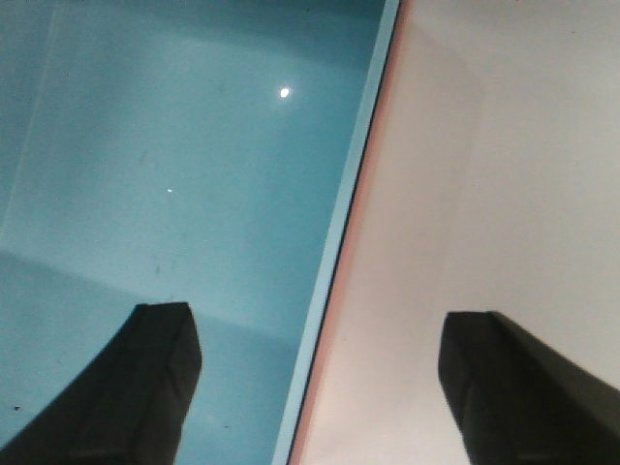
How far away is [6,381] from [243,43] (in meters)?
0.276

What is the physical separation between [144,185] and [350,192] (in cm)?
17.4

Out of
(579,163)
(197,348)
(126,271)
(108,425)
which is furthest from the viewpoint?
(126,271)

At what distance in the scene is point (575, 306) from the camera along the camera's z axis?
26.7cm

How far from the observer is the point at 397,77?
0.297m

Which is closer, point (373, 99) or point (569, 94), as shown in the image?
point (373, 99)

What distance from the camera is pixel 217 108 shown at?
12.23 inches

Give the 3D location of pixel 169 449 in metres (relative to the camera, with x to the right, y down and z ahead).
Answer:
(-0.026, 0.044, 0.091)

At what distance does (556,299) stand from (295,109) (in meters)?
0.188

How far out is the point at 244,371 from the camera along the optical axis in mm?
288

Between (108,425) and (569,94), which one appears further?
(569,94)

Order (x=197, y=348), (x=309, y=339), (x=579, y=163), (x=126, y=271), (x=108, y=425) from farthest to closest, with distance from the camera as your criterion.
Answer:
(x=126, y=271), (x=579, y=163), (x=309, y=339), (x=197, y=348), (x=108, y=425)

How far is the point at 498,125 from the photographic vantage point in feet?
0.927

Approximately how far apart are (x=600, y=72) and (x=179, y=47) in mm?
258

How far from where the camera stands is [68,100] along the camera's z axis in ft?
1.105

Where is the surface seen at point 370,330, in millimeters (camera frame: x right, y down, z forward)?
(37, 69, 288)

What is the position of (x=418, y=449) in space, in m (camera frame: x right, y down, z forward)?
(0.063, 0.134, 0.278)

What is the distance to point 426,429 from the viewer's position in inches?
10.92

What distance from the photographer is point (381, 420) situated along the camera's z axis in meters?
0.283

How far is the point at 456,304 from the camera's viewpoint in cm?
27.9

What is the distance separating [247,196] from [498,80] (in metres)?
0.166

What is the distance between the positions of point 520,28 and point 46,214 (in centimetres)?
32.8

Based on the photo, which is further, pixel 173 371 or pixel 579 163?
pixel 579 163
